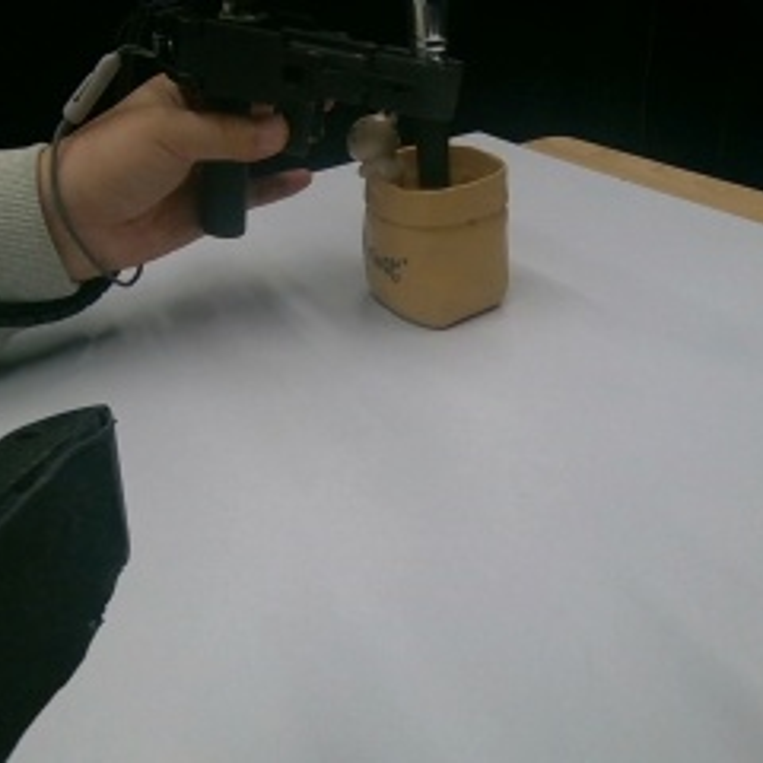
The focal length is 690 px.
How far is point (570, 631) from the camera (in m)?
0.210
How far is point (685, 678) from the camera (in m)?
0.195
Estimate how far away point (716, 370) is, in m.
0.316
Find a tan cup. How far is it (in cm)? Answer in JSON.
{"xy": [433, 233], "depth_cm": 33.8}
